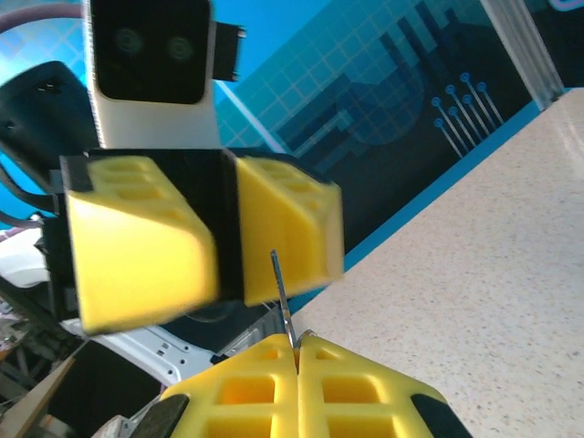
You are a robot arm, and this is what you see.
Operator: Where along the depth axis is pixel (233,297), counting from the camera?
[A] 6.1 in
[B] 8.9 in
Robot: A
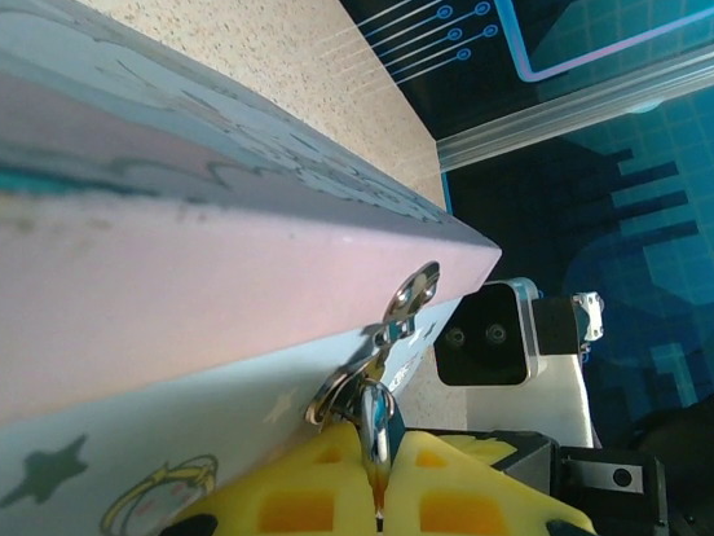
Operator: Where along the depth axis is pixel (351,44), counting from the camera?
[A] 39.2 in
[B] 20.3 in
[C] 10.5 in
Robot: B
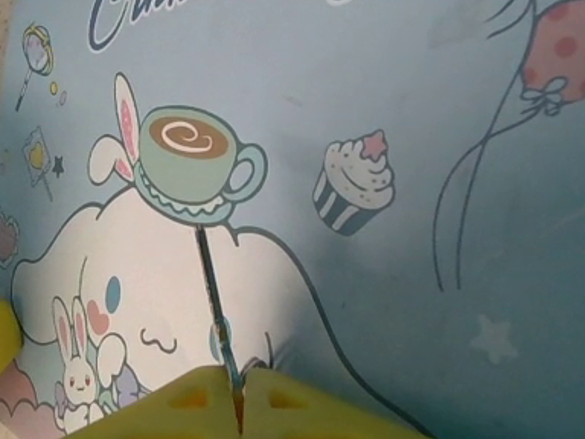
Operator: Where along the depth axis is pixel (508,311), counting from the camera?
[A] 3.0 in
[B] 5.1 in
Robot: A
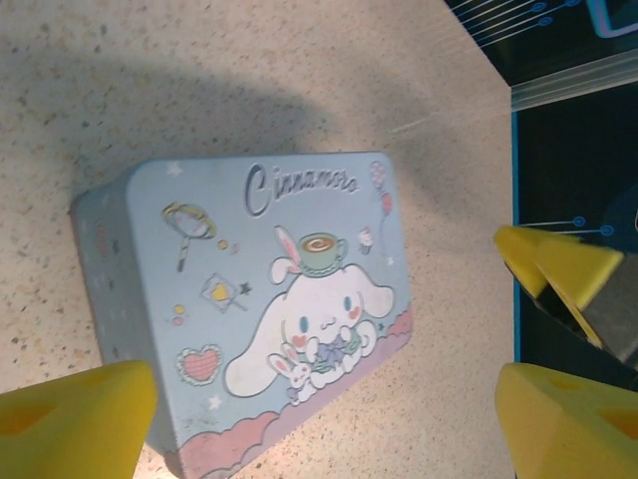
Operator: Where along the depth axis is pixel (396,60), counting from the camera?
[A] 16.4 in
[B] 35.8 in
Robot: A
